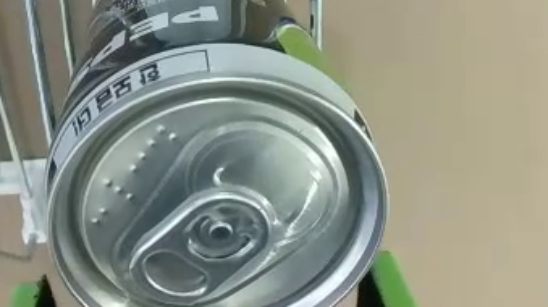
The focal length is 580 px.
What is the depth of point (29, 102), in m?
0.236
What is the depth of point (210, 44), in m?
0.088
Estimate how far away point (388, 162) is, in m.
0.265
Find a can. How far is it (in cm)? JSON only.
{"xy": [219, 183], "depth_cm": 8.8}
